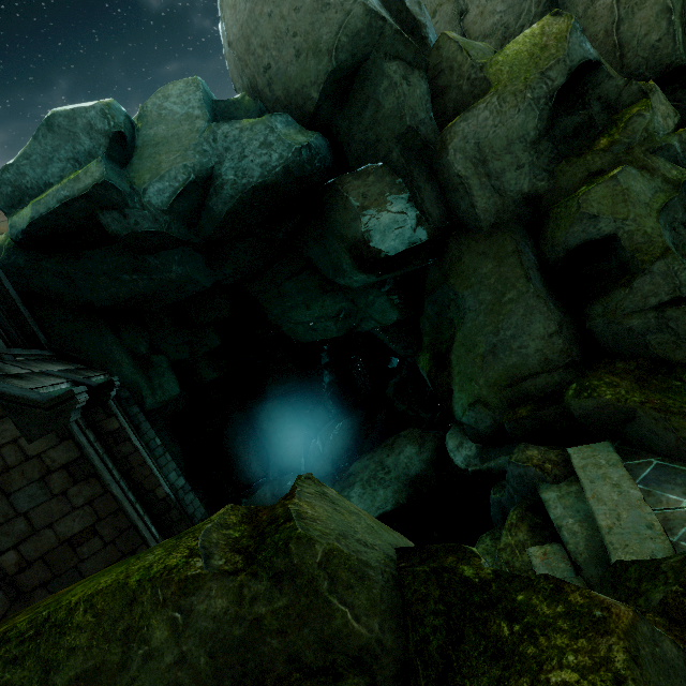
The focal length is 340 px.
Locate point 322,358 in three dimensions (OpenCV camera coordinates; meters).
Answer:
(-1.46, 1.09, 24.00)

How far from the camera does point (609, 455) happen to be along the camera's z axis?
6980mm

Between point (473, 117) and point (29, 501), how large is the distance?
38.6ft

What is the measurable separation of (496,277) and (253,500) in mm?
19025

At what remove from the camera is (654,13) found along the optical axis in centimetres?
871

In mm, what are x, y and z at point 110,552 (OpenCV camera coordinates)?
(-3515, 3174, 5195)

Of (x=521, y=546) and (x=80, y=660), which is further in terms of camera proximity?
(x=521, y=546)

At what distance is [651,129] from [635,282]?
3.95 m

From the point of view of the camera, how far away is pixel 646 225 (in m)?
7.17

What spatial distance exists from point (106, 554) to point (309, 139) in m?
9.96

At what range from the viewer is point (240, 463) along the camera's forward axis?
832 inches

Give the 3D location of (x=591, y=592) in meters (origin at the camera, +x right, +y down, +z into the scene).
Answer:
(1.66, 1.66, 2.29)

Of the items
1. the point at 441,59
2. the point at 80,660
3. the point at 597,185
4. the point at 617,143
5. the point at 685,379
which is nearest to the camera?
the point at 80,660

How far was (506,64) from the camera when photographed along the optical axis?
8555 mm

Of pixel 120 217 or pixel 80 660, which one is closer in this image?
pixel 80 660

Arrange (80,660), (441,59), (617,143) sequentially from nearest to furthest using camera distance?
(80,660) → (617,143) → (441,59)

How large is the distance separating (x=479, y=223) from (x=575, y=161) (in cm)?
258

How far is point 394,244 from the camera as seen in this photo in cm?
968

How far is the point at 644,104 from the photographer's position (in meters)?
8.17

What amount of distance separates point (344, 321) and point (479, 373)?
6.49m

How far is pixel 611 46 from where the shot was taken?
367 inches

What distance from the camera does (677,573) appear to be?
333cm
